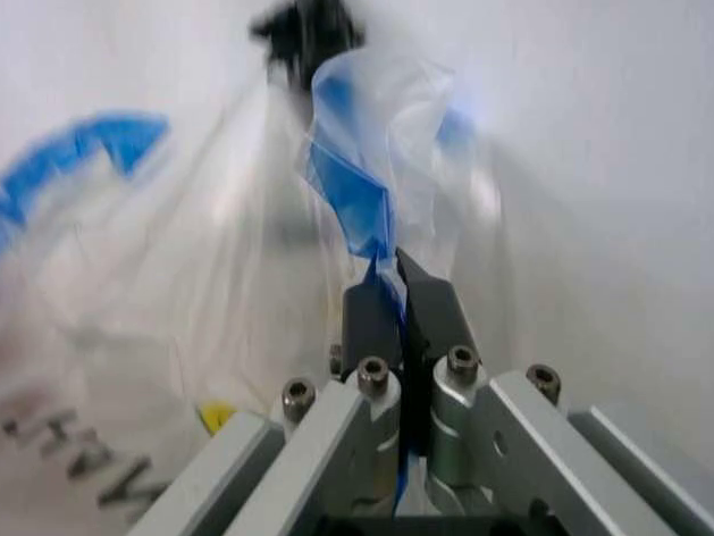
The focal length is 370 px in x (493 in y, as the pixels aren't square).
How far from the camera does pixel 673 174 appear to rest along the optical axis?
1.065ft

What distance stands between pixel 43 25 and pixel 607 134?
66.4 centimetres

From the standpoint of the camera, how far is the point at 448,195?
352 millimetres

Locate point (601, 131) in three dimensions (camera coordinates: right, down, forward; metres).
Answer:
(0.218, -0.091, 0.329)

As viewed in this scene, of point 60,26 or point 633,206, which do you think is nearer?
point 633,206

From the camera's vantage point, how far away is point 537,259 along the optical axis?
0.385m

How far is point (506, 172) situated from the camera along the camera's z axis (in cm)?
36.5

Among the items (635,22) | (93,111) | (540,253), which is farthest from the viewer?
(93,111)

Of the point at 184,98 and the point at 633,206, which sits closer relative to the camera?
the point at 633,206

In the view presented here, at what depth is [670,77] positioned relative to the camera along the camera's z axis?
0.992 feet

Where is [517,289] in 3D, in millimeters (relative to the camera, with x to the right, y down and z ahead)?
(173, 17, 399)

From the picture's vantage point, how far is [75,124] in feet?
1.688

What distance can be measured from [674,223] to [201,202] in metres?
0.521

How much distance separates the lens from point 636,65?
1.004 ft

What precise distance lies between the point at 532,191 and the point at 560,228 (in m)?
0.040

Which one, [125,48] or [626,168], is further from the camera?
[125,48]

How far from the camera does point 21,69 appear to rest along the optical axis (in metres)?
0.511

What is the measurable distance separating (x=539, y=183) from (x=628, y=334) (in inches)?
6.16

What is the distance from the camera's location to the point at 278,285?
0.454 metres

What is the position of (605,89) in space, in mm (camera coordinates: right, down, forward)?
(214, -115, 318)

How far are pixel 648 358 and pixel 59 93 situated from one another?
773 millimetres

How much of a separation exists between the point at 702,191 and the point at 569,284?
0.119 metres

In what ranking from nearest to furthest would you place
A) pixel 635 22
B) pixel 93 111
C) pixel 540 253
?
pixel 635 22 < pixel 540 253 < pixel 93 111
